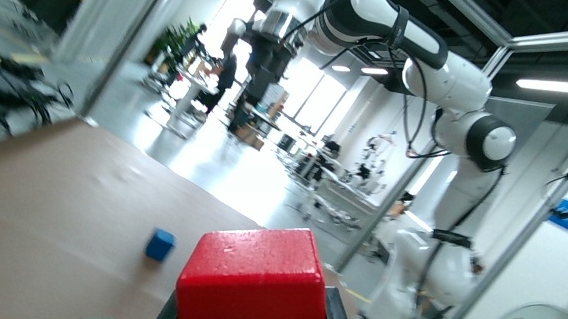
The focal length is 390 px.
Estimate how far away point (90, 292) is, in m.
0.679
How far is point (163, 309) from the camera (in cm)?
14.0
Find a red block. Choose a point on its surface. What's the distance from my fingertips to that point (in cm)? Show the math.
Where the fingertips would meet: pixel (256, 308), depth ≈ 16.4 cm
Red block: pixel (250, 289), depth ≈ 12.8 cm
Ahead = object depth - fingertip depth = 12.8 - 16.4 = -3.6 cm
Right of the fingertips ≈ 0.0 cm
Down from the fingertips ≈ -2.0 cm
Straight-line distance = sqrt(ahead^2 + right^2 + down^2) = sqrt((-3.6)^2 + 0.0^2 + (-2.0)^2) = 4.1 cm
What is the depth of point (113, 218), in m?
0.946
